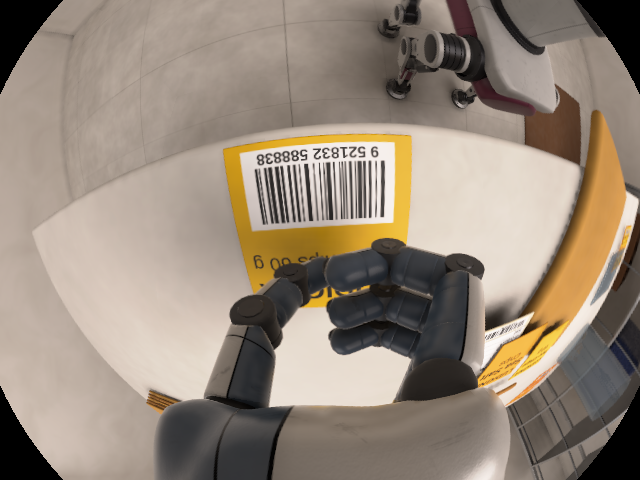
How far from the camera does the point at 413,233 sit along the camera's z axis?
0.154 m

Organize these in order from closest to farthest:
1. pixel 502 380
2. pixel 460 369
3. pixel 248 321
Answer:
pixel 460 369 < pixel 248 321 < pixel 502 380

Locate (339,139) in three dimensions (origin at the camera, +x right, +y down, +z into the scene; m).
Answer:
(0.012, -0.064, 0.125)

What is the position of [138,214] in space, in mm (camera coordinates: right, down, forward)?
(-171, -24, 147)

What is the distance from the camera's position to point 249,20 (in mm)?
531

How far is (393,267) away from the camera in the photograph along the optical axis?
0.082 metres

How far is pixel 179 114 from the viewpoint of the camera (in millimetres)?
709

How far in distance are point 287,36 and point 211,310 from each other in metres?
0.999

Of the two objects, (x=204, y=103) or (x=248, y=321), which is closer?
(x=248, y=321)

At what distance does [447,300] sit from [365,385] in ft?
0.923

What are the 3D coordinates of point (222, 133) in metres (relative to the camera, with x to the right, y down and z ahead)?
(-0.419, -0.458, 0.765)

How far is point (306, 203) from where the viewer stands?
14.3 centimetres

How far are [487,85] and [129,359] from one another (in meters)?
1.015

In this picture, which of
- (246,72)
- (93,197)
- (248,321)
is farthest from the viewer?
(246,72)

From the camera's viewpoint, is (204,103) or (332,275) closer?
(332,275)

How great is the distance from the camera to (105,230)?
154 millimetres

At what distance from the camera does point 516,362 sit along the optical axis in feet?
0.681

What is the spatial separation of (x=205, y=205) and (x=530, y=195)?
0.989 ft

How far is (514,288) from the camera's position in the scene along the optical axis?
18.3 cm

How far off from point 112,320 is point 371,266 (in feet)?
1.426

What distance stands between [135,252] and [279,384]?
0.256m

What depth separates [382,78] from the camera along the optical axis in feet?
2.182

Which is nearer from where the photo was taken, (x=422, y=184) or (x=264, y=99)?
(x=422, y=184)
